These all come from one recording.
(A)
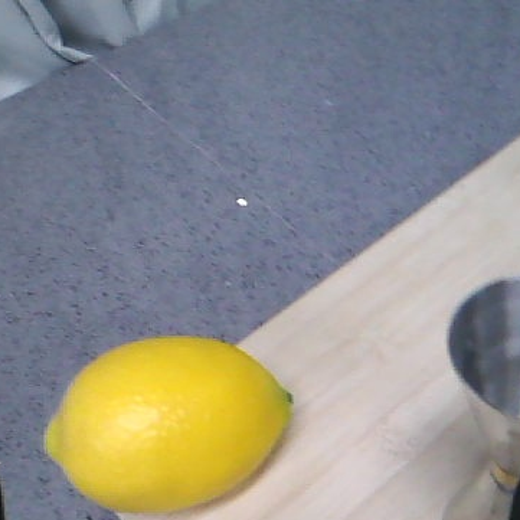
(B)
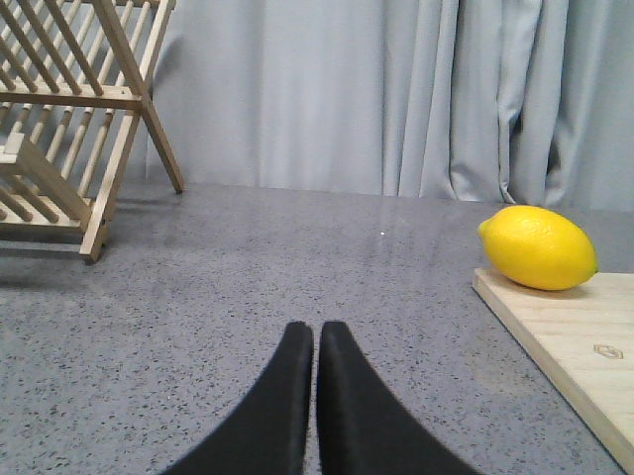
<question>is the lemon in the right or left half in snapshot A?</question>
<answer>left</answer>
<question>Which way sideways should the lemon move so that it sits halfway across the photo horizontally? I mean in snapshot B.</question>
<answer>left</answer>
